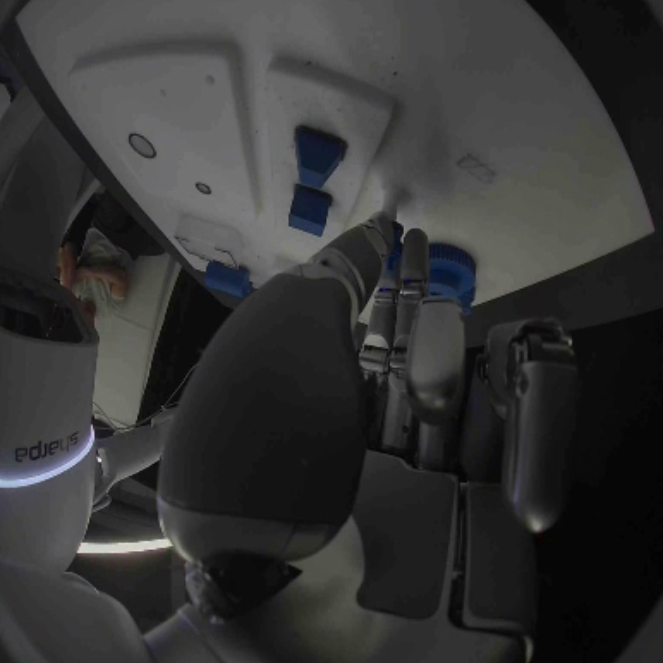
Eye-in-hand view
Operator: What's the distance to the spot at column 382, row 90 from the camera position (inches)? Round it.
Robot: 3 in
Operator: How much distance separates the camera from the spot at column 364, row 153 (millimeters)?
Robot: 93 mm
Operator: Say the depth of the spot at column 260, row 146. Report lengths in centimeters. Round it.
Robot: 11 cm
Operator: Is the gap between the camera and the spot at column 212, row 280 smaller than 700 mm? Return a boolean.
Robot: True
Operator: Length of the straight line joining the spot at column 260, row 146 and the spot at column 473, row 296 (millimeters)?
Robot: 190 mm
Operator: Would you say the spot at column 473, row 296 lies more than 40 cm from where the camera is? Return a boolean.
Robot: False
